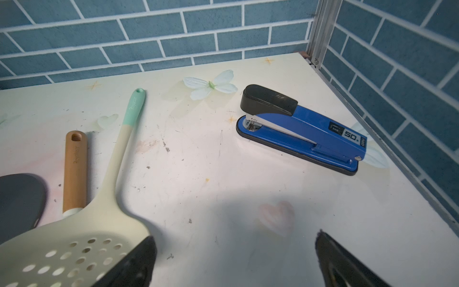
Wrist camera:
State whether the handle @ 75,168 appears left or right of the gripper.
The handle @ 75,168? left.
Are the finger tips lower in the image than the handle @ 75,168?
Yes.
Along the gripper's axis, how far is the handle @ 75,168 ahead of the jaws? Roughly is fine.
The handle @ 75,168 is 10 centimeters ahead.
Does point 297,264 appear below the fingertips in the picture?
Yes.
